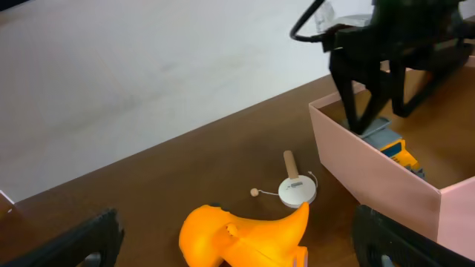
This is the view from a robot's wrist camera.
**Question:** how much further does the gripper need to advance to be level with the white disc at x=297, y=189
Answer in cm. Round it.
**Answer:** 19

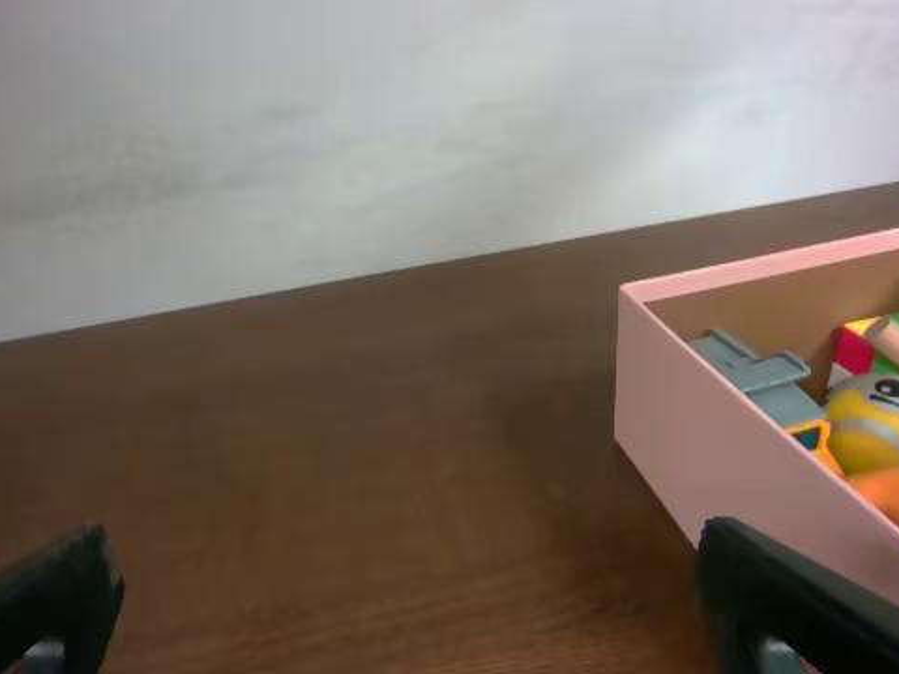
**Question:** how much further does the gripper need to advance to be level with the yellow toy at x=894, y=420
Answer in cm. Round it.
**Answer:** 16

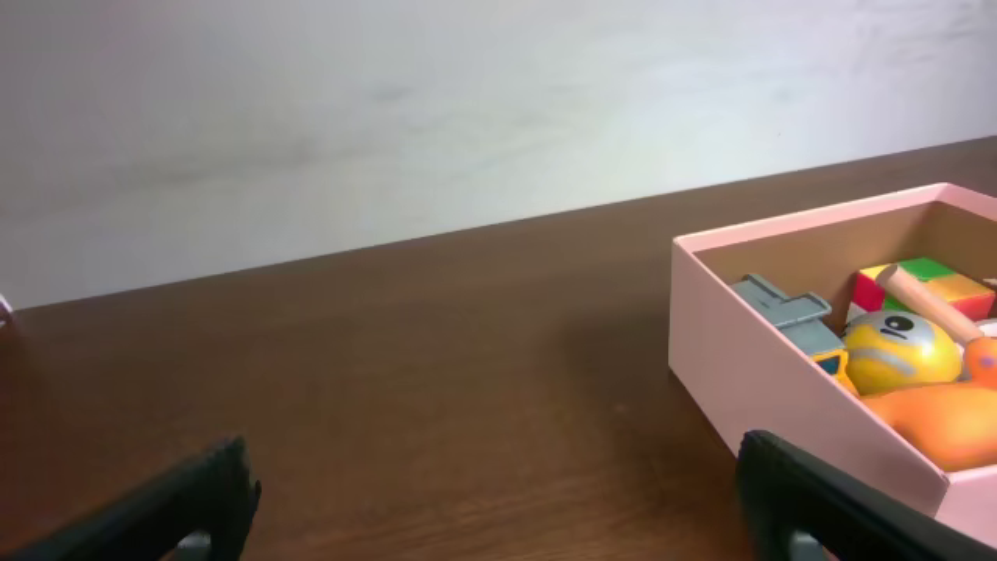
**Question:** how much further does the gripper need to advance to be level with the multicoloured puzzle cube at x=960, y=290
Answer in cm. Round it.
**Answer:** 20

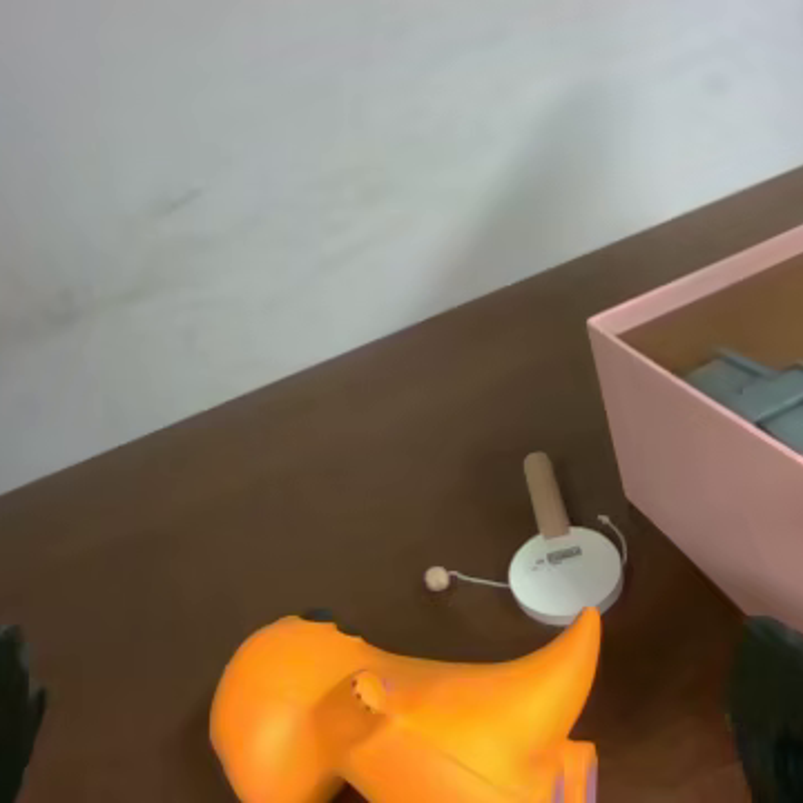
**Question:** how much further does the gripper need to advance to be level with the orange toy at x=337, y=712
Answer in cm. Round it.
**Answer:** 10

